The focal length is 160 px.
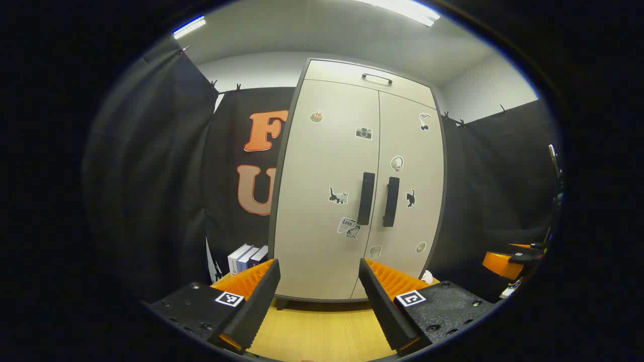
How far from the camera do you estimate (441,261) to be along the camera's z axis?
89.3cm

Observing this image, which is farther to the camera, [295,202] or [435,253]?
[435,253]

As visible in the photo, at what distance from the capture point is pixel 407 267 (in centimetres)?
43.3

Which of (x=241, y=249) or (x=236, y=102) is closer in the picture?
(x=241, y=249)

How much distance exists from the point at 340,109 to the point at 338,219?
380 mm

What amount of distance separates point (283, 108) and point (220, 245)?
119.9 centimetres

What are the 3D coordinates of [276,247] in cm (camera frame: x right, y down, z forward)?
(-12.6, 20.7, 41.9)

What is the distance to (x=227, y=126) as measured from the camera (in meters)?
0.972

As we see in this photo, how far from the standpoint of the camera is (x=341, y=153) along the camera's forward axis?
1.456 feet

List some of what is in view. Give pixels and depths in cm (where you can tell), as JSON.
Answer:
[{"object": "wooden table", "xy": [317, 332]}, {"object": "shoe cabinet", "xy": [322, 201], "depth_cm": 43.3}]

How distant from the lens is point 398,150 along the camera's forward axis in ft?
1.485

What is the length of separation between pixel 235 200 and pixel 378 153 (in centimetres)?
91.3

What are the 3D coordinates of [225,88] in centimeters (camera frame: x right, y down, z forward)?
(-88.0, -99.9, 103.3)

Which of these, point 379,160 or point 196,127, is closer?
point 379,160

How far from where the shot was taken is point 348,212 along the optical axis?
0.434 meters

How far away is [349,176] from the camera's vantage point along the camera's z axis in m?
0.440

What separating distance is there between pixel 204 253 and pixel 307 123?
3.962 ft

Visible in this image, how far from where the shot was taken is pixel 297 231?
42.5 centimetres
